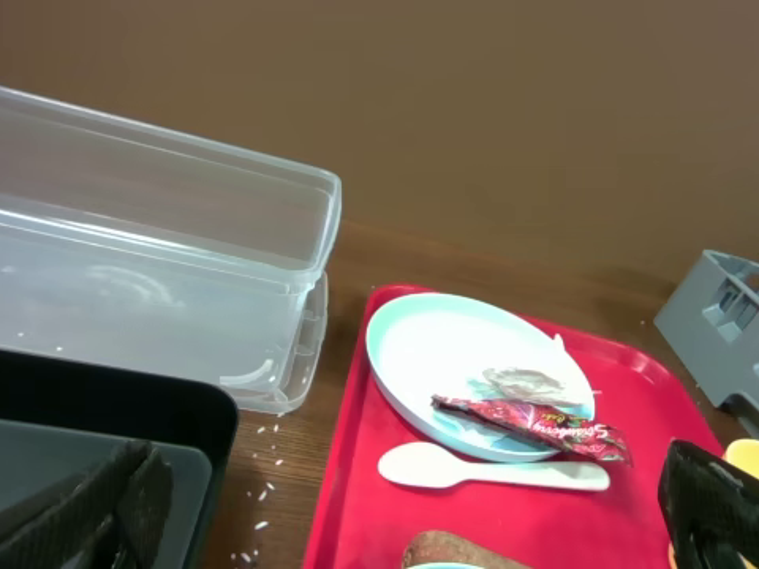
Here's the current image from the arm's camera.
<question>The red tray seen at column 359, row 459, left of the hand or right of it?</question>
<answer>Horizontally, the red tray seen at column 359, row 459 is offset from the gripper to the left.</answer>
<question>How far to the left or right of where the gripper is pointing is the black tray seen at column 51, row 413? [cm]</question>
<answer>The left-right offset of the black tray seen at column 51, row 413 with respect to the end effector is 19.1 centimeters left.</answer>
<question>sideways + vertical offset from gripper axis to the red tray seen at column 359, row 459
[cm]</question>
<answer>The alignment correction needed for the red tray seen at column 359, row 459 in the gripper's own frame is 3.3 centimeters left and 15.9 centimeters down.</answer>
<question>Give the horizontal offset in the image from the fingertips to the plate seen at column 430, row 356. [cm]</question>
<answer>The horizontal offset in the image from the tool tip to the plate seen at column 430, row 356 is 1.3 centimeters right.</answer>
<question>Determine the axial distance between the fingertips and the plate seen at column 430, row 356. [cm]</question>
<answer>Only counting the approach direction, the plate seen at column 430, row 356 is forward of the fingertip plane by 27.6 centimeters.</answer>
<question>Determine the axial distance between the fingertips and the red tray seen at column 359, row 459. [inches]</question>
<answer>Depth-wise, along the approach, the red tray seen at column 359, row 459 lies in front of the fingers by 6.4 inches.</answer>
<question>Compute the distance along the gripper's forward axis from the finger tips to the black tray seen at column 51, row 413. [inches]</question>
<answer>The approach depth from the fingertips to the black tray seen at column 51, row 413 is about 5.5 inches.</answer>
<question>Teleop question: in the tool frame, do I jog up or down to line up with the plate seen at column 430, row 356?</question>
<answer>For pointing at the plate seen at column 430, row 356, the required vertical shift in the tool frame is down.</answer>
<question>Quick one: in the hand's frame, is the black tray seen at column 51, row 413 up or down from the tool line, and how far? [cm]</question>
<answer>The up/down offset of the black tray seen at column 51, row 413 from the tool axis, in the gripper's frame, is 10.5 centimeters down.</answer>
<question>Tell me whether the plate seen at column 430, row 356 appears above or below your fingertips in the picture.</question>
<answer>In the picture, the plate seen at column 430, row 356 is above the fingertips.</answer>
